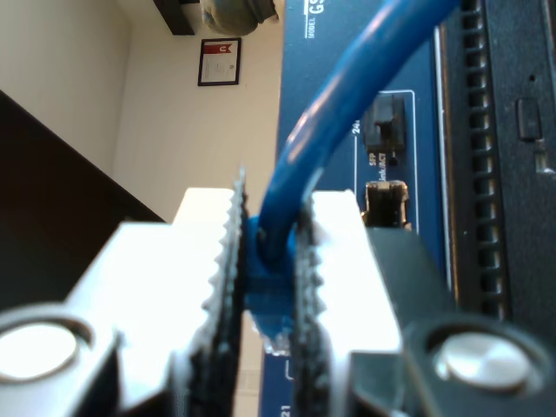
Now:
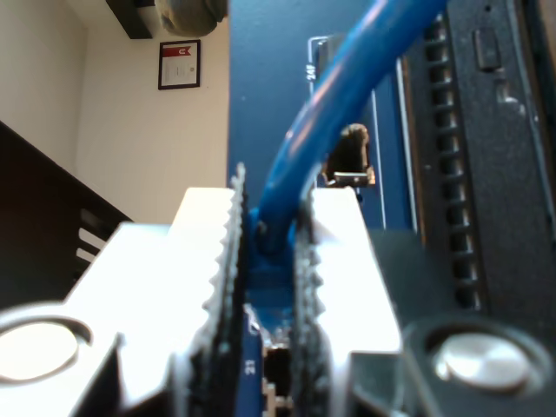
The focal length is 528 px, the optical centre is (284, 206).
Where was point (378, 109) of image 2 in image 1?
[419, 166]
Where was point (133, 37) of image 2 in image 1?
[176, 33]
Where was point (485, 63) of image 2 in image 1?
[526, 133]
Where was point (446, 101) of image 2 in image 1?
[486, 168]
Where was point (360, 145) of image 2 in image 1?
[400, 201]
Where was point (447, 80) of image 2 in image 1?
[488, 147]
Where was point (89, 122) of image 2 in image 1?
[129, 116]
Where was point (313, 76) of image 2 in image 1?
[357, 130]
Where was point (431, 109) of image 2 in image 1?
[470, 176]
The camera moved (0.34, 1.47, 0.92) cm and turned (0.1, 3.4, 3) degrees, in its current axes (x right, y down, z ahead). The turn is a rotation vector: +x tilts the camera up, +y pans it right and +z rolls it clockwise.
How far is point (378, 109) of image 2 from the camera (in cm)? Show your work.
Same point in image 1: (419, 166)
Lens distortion: small
With the camera's turn undone = (419, 166) rotated by (-0.1, -3.4, -3) degrees = (384, 161)
Disparity in y = 161 - 109 = 52 px
Pixels from centre = 161 - 206 = -45 px
Depth = (focal length × move down - pixels from centre × move ahead) / disparity = (528 × 1.47 - (-45) × 0.92) / 52 = (776.16 - (-41.4)) / 52 = 817.56 / 52 = 15.7 cm
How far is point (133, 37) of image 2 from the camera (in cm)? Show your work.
Same point in image 1: (176, 33)
Lens distortion: small
With the camera's turn undone = (176, 33) rotated by (-0.1, -3.4, -3) degrees = (134, 38)
Disparity in x = 134 - 133 = 1 px, too small to triangulate
Depth by eye ≈ 516.7 cm
